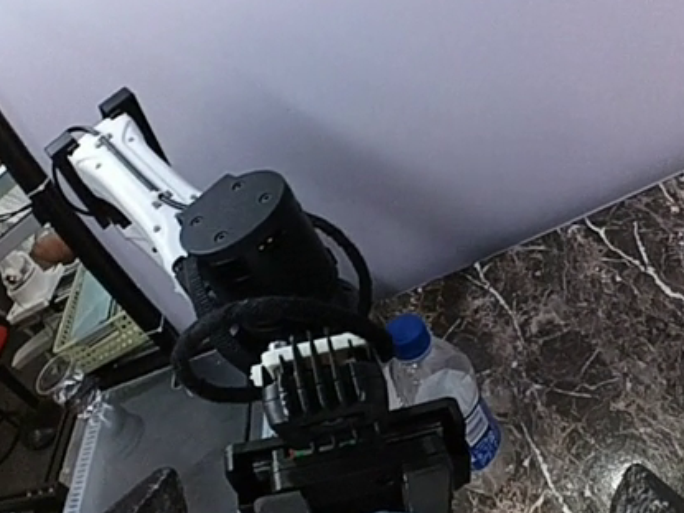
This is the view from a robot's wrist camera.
Question: Does a forward move of 37 centimetres leave the gripper's fingertips short of the blue cap at (409, 334)? Write 1 for yes and 0 for no.
Answer: 0

Question: As seen in the frame, on which horizontal side of the fingertips is the blue-capped bottle?
Answer: right

Question: Is advancing the gripper 10 centimetres too little to take its fingertips up to the blue-capped bottle? Write 1 for yes and 0 for no.
Answer: 1

